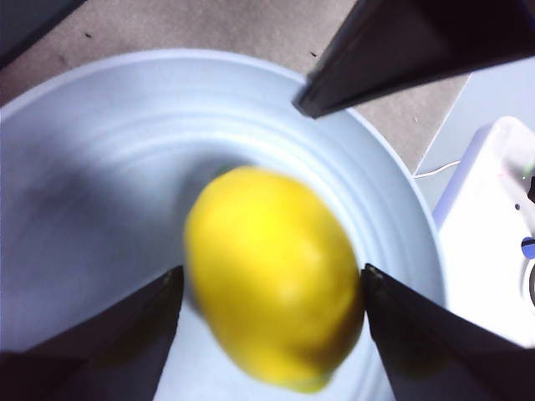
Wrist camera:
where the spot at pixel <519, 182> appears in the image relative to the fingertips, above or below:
above
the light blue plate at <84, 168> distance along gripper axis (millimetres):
72
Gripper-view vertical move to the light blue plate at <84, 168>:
up
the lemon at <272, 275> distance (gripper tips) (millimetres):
17
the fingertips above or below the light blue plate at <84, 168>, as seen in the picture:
below
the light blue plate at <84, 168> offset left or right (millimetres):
left by 96
